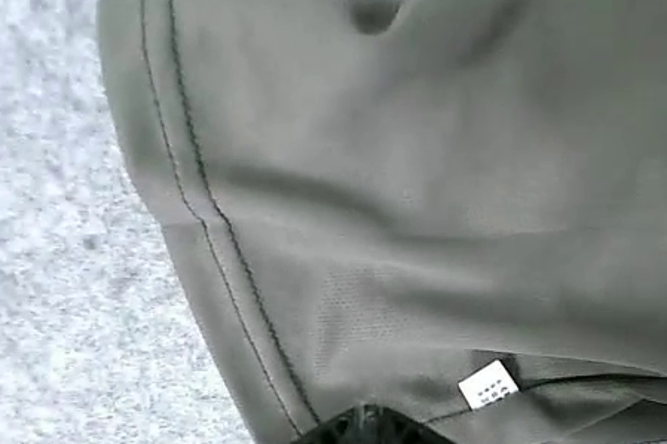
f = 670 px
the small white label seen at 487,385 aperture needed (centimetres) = 1.5
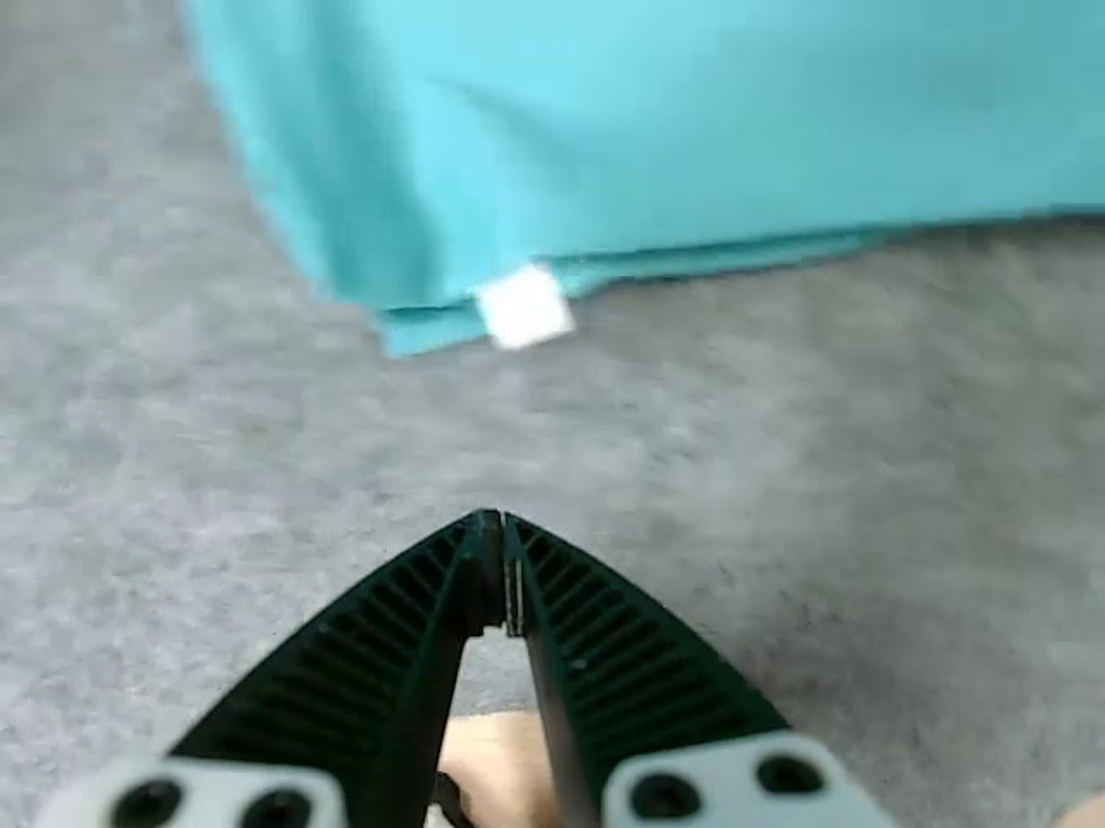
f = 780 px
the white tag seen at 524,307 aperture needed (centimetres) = 1.7
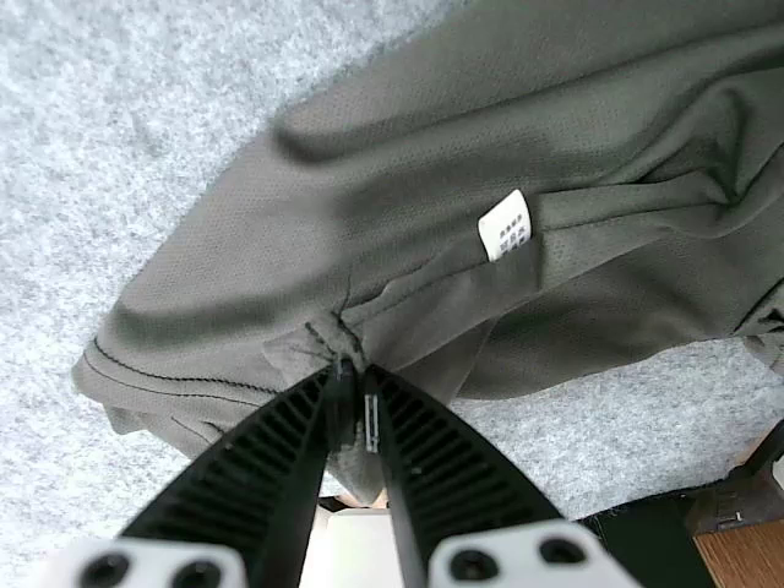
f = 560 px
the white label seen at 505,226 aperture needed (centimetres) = 1.6
